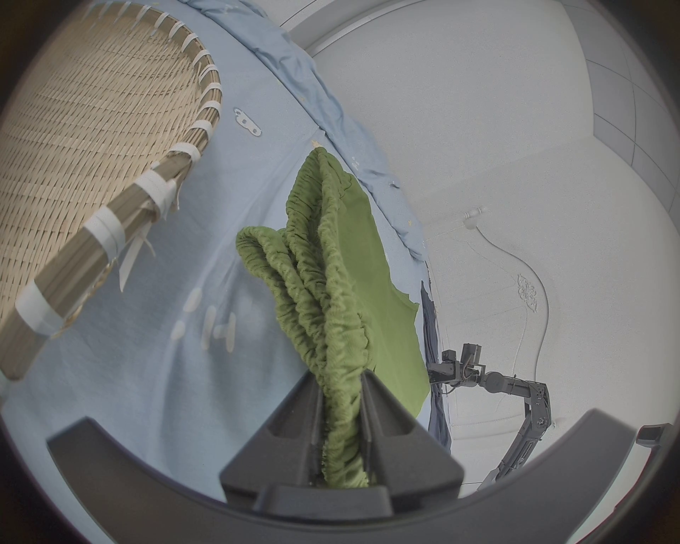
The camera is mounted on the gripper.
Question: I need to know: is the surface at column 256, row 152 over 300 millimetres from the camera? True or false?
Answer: False

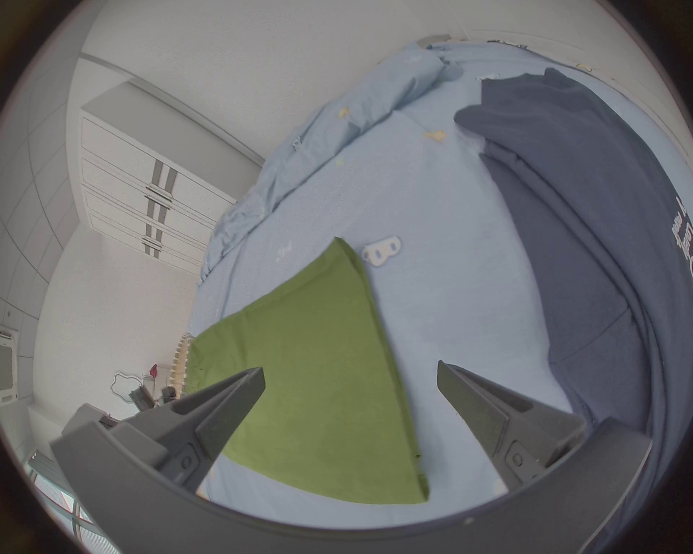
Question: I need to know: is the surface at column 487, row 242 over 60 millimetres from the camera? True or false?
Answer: True

